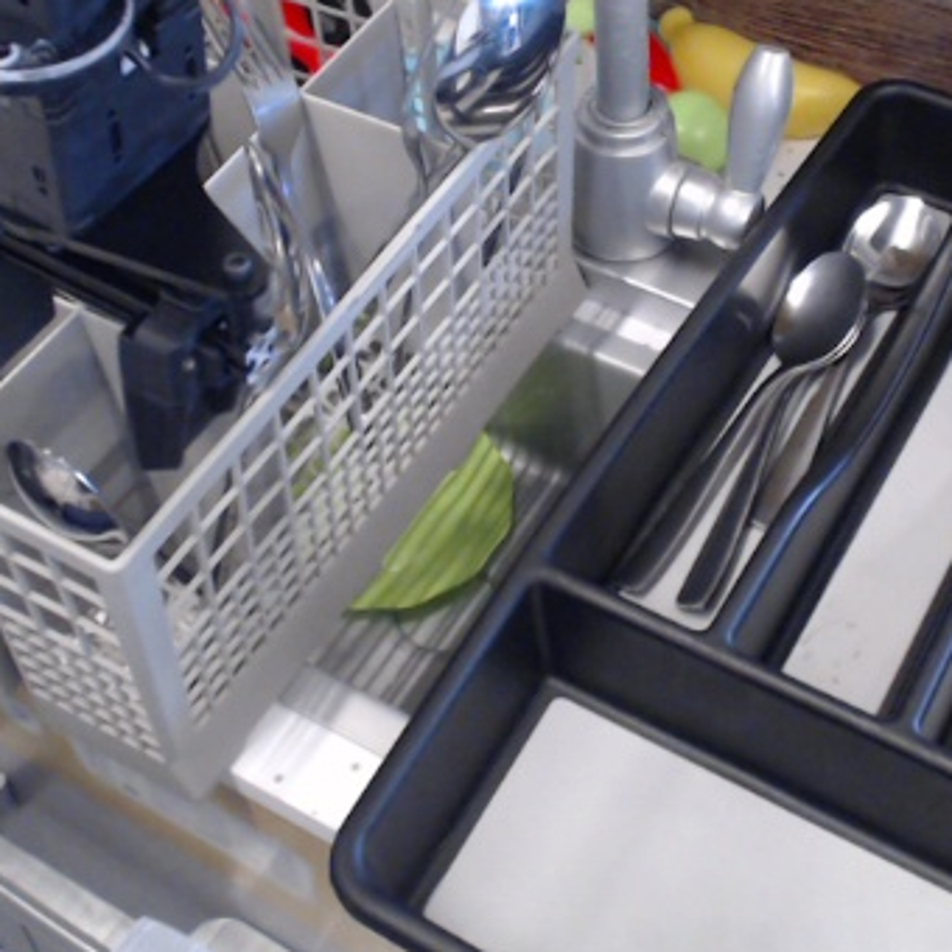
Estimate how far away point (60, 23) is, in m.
0.305
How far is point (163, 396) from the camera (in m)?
0.354
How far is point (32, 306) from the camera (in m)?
0.405
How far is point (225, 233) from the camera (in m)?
0.345
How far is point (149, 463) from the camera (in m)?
0.379
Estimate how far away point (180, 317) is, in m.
0.347
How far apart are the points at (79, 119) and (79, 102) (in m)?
0.004
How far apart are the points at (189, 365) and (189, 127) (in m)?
0.051
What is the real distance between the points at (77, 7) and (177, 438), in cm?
10.2
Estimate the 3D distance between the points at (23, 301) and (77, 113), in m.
0.094
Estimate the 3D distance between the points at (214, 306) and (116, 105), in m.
0.046
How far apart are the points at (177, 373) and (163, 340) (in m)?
0.009
